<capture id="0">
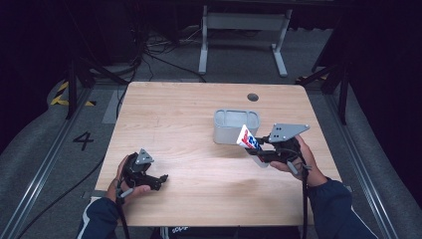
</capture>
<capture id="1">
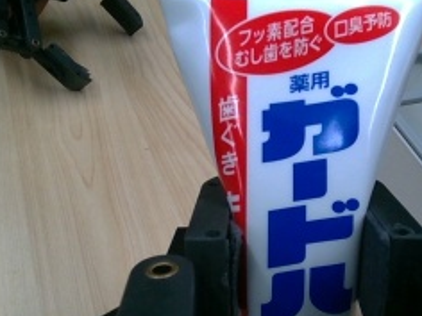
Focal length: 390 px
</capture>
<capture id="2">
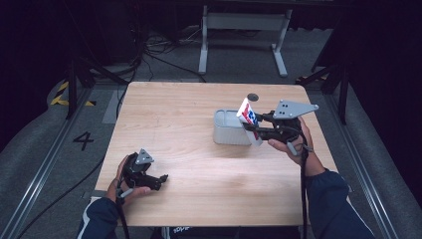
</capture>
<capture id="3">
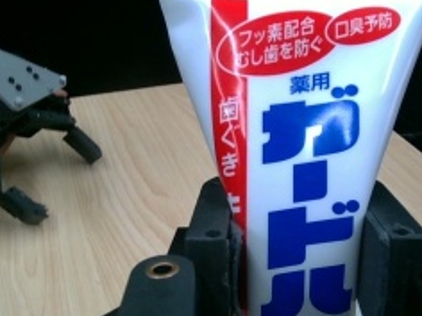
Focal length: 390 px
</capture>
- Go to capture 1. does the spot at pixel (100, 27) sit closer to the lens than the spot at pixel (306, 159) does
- nope
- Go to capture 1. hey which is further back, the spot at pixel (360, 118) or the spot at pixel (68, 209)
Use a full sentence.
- Ranking the spot at pixel (360, 118) and the spot at pixel (68, 209) by depth, the farther comes out as the spot at pixel (68, 209).
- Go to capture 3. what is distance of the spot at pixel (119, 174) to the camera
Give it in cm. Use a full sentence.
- Along the camera's viewing axis, the spot at pixel (119, 174) is 43.2 centimetres out.
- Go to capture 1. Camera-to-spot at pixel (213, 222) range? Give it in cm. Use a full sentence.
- From where the picture was taken, the spot at pixel (213, 222) is about 7.7 centimetres away.
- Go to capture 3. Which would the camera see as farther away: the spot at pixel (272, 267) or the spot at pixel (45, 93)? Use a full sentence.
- Comparing the spot at pixel (45, 93) and the spot at pixel (272, 267), the more distant object is the spot at pixel (45, 93).
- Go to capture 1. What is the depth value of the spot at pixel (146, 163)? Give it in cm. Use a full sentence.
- The camera is separated from the spot at pixel (146, 163) by 30.2 centimetres.
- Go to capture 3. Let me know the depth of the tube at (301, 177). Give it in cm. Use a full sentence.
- The range from the camera to the tube at (301, 177) is 7.6 centimetres.
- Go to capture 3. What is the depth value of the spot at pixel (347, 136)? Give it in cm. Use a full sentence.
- The spot at pixel (347, 136) lies at roughly 7.4 centimetres from the camera.
